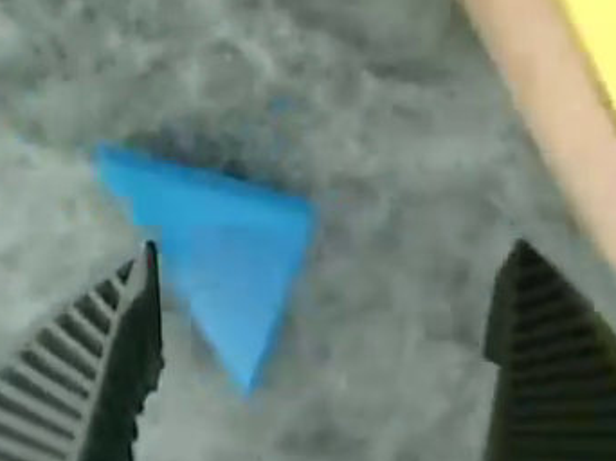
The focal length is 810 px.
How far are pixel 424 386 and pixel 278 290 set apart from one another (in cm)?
3.6

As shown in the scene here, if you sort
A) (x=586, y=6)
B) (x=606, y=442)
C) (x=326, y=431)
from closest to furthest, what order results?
(x=606, y=442)
(x=586, y=6)
(x=326, y=431)

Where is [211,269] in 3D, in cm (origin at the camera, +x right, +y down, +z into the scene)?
(-1.5, 0.6, 12.7)

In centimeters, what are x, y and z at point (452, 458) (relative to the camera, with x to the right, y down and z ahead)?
(2.6, 4.1, 15.4)

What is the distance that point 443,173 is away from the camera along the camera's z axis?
13.3cm

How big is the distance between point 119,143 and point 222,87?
0.02 meters

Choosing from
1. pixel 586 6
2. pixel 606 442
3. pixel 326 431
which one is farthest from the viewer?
pixel 326 431

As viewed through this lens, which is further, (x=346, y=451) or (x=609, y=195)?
(x=346, y=451)

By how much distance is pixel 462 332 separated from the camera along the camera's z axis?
144 millimetres

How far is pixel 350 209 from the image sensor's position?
134 millimetres

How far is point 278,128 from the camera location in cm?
12.8

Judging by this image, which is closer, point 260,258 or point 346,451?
point 260,258

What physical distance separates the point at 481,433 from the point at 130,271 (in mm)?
73

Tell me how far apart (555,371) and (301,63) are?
5.7 cm

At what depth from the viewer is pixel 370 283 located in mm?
139

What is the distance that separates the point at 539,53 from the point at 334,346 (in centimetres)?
5.9

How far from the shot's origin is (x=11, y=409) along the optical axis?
0.296 ft

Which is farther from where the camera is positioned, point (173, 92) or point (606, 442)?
point (173, 92)

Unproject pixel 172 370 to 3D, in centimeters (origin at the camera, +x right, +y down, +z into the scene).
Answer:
(-2.4, 2.4, 14.2)

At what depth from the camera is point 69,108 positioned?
0.407 feet

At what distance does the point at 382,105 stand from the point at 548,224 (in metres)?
0.03

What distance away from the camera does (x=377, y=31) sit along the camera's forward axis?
0.405 ft

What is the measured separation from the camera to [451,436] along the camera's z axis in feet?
0.50
